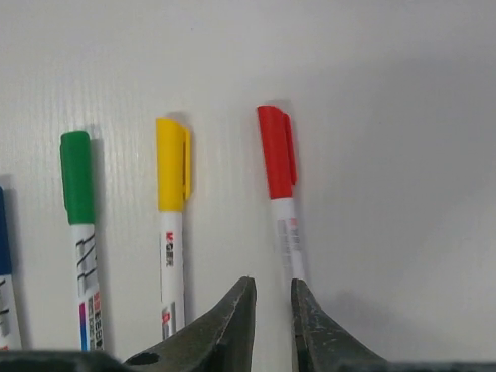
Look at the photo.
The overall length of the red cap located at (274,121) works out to 4 centimetres.
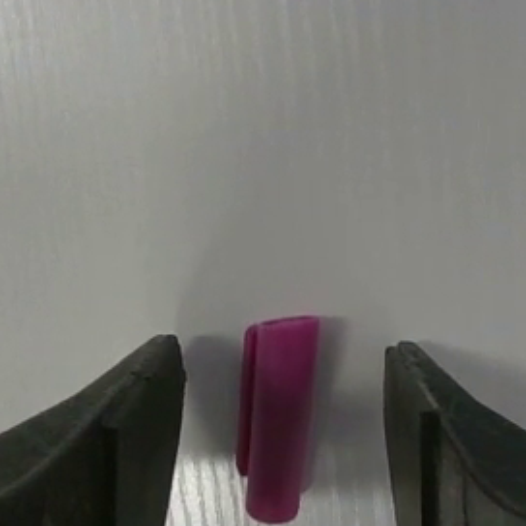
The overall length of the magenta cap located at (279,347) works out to 4 centimetres.
